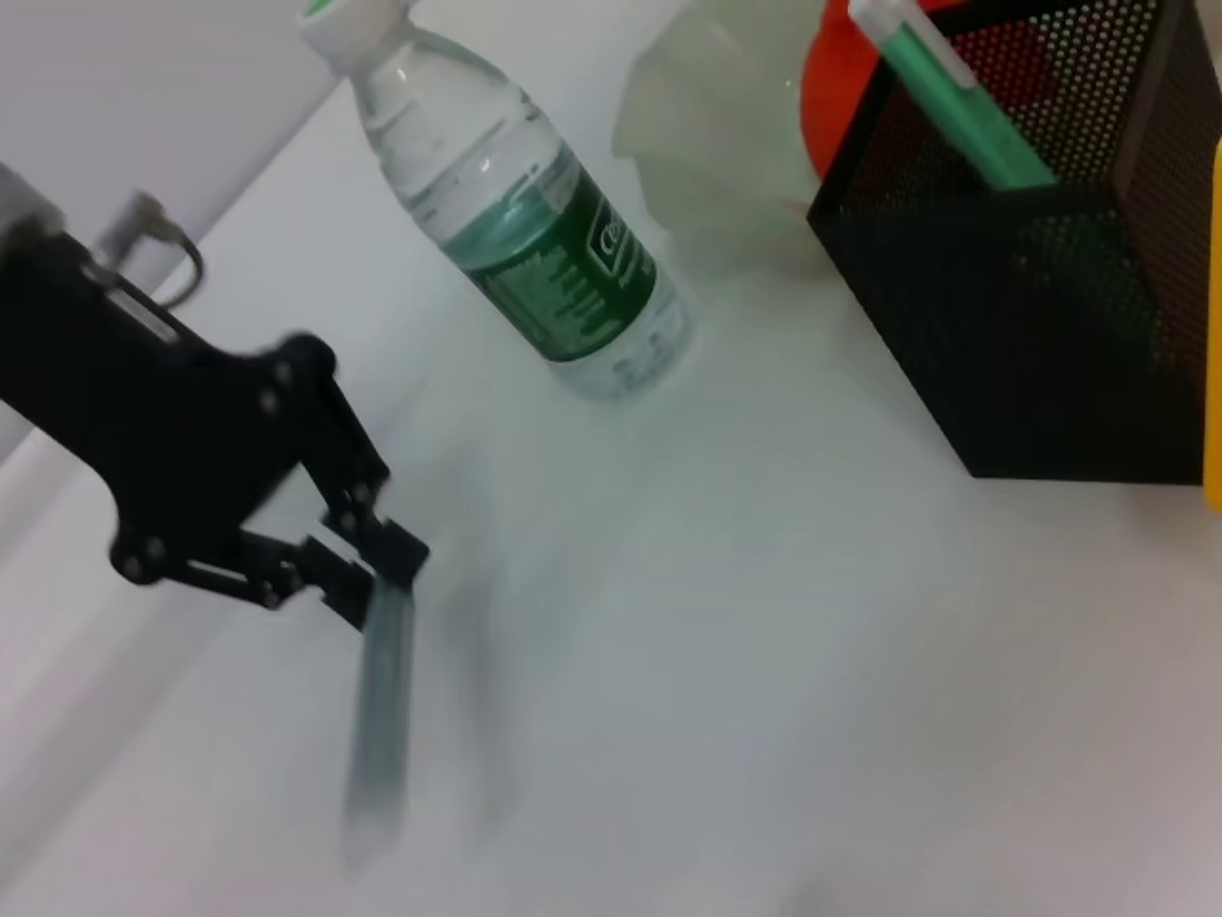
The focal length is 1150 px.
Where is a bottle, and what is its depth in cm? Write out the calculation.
Location: (556, 230)
Edge pixels: (428, 236), (557, 132)
Apparent size = √((557 - 428)² + (236 - 132)²) = 166 px
Real size ≈ 5.8 cm
Distance from the camera = focal length × real size / apparent size = 1150 × 5.8 / 166 = 40.2 cm
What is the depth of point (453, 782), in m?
0.386
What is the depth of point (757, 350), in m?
0.432
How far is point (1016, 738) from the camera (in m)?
0.289
